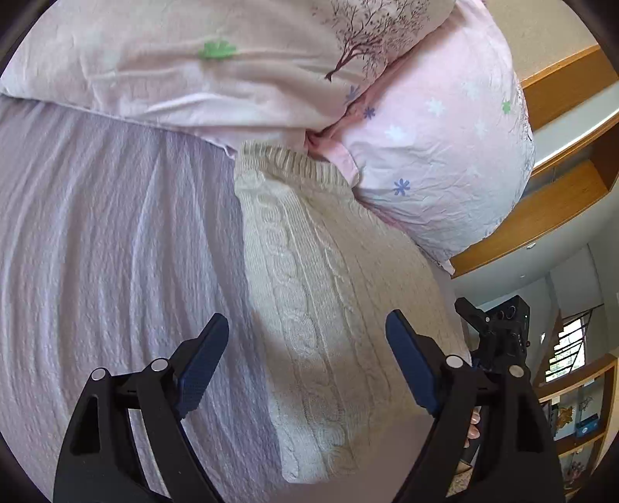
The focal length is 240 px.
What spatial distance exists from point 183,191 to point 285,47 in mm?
123

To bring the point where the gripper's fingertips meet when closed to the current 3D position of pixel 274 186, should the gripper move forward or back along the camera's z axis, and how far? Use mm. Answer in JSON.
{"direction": "forward", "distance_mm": 30}

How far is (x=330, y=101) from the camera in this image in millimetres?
178

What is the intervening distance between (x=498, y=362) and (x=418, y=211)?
227mm

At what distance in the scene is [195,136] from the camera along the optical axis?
16.0cm

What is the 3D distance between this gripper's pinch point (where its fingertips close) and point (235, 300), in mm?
45

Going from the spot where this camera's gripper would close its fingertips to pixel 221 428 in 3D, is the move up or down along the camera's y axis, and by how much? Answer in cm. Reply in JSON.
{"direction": "down", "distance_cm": 6.1}

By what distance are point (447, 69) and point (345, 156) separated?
16.4 cm

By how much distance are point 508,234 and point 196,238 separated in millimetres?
1844

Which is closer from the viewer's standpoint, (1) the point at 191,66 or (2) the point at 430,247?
(1) the point at 191,66

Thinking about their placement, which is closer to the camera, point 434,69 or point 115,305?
point 115,305

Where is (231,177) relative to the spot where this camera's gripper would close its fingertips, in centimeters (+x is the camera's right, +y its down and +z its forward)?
(-6.0, -9.4, 4.4)

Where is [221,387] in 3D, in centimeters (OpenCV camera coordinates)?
(-4.8, 7.5, 11.0)

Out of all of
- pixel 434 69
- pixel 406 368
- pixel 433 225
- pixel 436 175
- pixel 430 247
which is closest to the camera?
pixel 406 368

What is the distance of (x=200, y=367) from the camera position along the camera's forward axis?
7.8cm

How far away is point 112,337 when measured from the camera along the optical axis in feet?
0.266

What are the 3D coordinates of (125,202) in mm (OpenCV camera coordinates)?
(-108, -29, 109)

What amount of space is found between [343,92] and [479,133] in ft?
0.578

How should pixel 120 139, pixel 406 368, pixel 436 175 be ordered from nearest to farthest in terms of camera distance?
1. pixel 406 368
2. pixel 120 139
3. pixel 436 175

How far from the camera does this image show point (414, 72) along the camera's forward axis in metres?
0.183

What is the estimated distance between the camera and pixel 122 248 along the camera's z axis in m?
0.101

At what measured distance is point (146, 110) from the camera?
0.118m

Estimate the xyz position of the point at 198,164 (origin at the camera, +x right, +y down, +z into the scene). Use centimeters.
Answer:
(-8.3, -6.6, 15.8)

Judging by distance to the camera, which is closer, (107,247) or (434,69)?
(107,247)

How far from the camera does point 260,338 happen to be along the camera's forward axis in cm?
13.8

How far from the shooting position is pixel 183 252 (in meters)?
0.127
